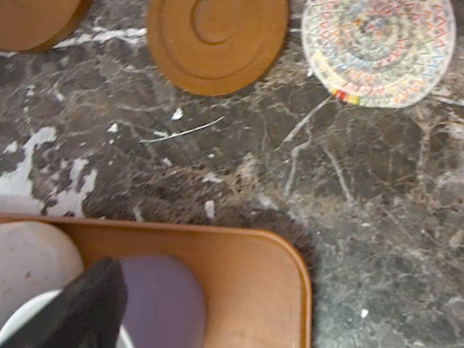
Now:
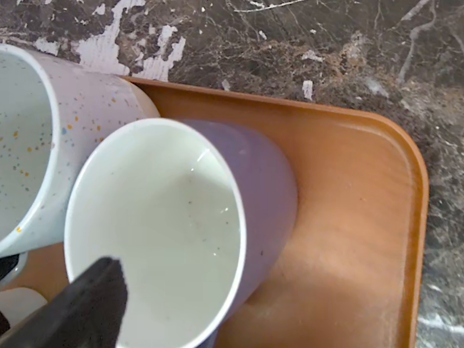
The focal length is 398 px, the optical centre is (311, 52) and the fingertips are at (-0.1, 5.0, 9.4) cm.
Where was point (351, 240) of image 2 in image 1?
[253, 342]
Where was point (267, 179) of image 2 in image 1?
[177, 302]
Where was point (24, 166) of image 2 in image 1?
out of view
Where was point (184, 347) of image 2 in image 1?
out of view
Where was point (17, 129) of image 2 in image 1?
out of view
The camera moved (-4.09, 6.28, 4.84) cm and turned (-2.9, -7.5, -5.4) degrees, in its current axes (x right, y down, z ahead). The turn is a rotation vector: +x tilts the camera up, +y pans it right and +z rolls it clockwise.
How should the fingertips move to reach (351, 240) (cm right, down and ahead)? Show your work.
Same point in image 1: (253, 342)
Lens distortion: small
Corrected for the turn = (253, 342) rotated by (2.9, 7.5, 5.4) degrees = (282, 304)
Disparity in x = 282 - 351 = -69 px
Pixels from centre = 282 - 311 = -29 px
Depth = (focal length * move right - pixels from centre * move ahead) / disparity = (398 * (-4.09) - (-29) * 4.84) / (-69) = (-1627.82 - (-140.36)) / (-69) = -1487.46 / (-69) = 21.6 cm
Right of the camera ~ 2.1 cm
Down from the camera ~ 9.6 cm
From the fingertips = (right, down, depth) - fingertips = (2.1, 9.6, 21.6) - (-0.1, 5.0, 9.4) = (2.2, 4.6, 12.2) cm
Between the fingers? no
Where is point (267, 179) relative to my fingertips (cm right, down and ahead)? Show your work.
Same point in image 1: (177, 302)
Lens distortion: small, but non-square pixels can throw off triangulation
Depth by eye ~ 18.9 cm
Right of the camera ~ -2.1 cm
Down from the camera ~ 5.7 cm
From the fingertips = (right, down, depth) - fingertips = (-2.1, 5.7, 18.9) - (-0.1, 5.0, 9.4) = (-2.0, 0.7, 9.5) cm
Between the fingers? no
